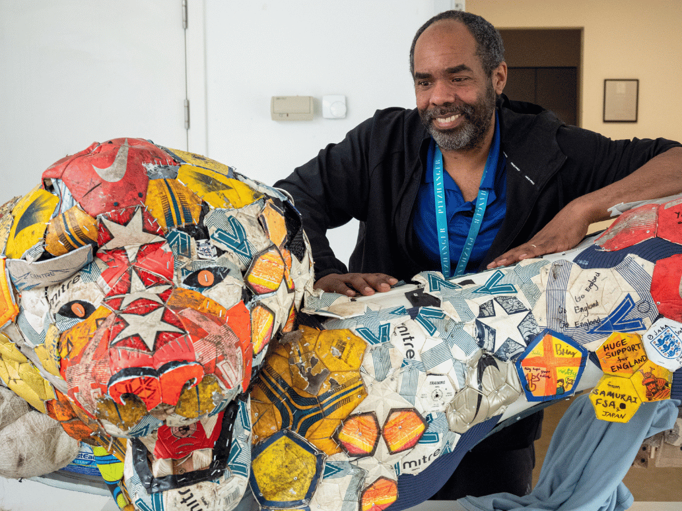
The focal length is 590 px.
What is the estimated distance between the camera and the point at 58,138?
2147 millimetres

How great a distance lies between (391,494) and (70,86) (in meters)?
1.95

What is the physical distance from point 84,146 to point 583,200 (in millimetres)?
1814

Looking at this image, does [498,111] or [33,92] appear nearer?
[498,111]

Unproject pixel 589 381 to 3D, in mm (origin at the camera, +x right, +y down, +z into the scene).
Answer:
(338, 172, 820)

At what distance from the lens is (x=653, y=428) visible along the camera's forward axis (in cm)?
92

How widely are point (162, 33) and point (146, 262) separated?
71.3 inches

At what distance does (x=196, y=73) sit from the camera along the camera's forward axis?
2.15 m

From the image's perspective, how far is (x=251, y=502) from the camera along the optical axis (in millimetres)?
704

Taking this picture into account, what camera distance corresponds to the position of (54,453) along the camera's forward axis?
0.92 m

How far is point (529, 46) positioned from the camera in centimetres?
478

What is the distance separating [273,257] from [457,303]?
0.92 ft

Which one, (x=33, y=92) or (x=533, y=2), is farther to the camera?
(x=533, y=2)

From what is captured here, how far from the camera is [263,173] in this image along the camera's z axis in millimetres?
2191

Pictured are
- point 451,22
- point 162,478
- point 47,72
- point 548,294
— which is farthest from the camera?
point 47,72

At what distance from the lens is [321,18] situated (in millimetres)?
2116

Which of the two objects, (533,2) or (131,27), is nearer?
(131,27)

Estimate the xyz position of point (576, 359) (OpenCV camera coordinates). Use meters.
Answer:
(0.31, 0.14, 0.79)

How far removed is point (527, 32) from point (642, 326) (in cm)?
449

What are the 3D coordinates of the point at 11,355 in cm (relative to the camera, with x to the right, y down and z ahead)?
(-38, 12, 67)

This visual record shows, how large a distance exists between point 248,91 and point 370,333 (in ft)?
5.26

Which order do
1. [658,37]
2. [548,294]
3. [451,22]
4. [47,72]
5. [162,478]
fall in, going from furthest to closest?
[658,37] → [47,72] → [451,22] → [548,294] → [162,478]

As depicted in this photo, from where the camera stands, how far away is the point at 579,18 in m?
4.37
